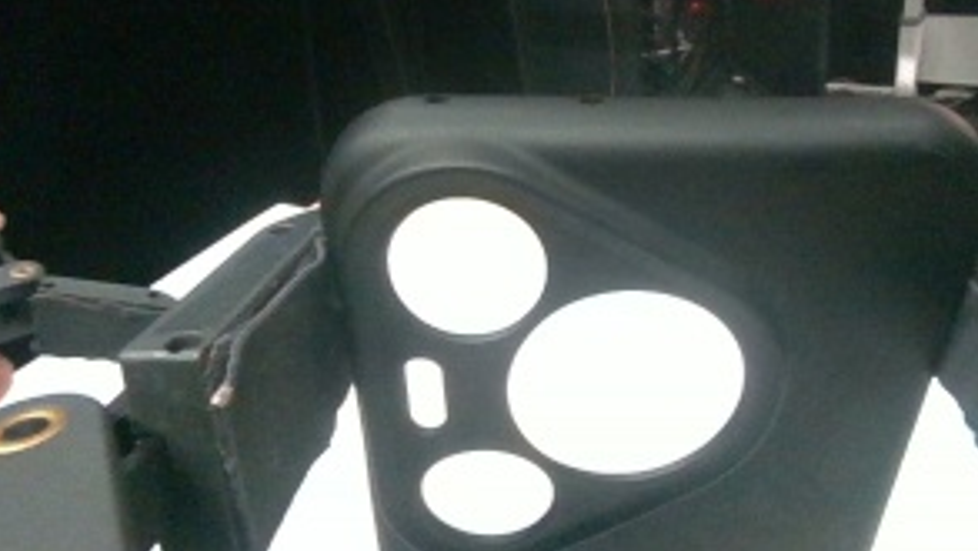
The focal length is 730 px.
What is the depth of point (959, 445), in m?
0.348
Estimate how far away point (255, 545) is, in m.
0.073
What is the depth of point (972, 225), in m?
0.082
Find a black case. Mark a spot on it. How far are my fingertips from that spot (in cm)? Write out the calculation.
Where the fingertips would meet: at (626, 263), depth ≈ 11.2 cm
Black case: at (792, 212), depth ≈ 8.1 cm
Ahead = object depth - fingertip depth = 8.1 - 11.2 = -3.1 cm
Right of the fingertips ≈ 1.6 cm
Down from the fingertips ≈ -0.8 cm
Total distance = √(ahead² + right² + down²) = √((-3.1)² + 1.6² + (-0.8)²) = 3.6 cm
